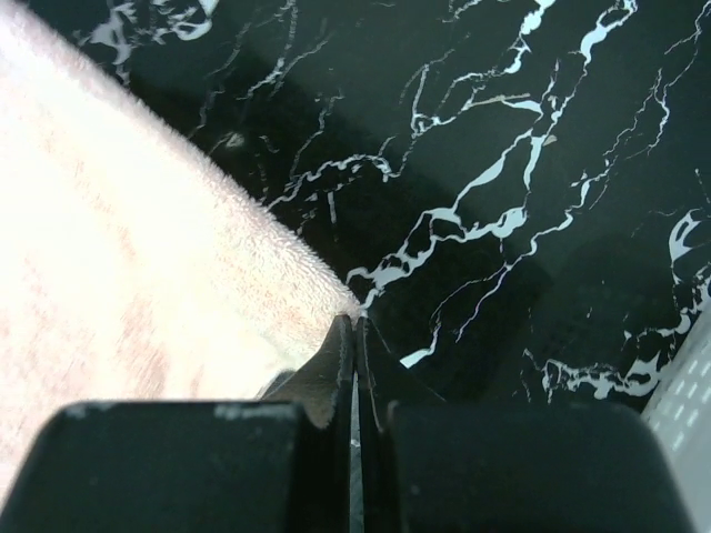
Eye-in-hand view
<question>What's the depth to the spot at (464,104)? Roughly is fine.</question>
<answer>From the viewpoint of this photo, the spot at (464,104) is 24cm away.</answer>
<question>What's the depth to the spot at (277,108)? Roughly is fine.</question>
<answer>From the viewpoint of this photo, the spot at (277,108) is 25cm away.</answer>
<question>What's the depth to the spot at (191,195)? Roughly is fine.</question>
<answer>From the viewpoint of this photo, the spot at (191,195) is 18cm away.</answer>
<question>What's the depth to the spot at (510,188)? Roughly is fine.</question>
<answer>From the viewpoint of this photo, the spot at (510,188) is 23cm away.</answer>
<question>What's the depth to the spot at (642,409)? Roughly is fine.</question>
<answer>From the viewpoint of this photo, the spot at (642,409) is 22cm away.</answer>
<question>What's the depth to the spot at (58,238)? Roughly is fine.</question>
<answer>From the viewpoint of this photo, the spot at (58,238) is 25cm away.</answer>
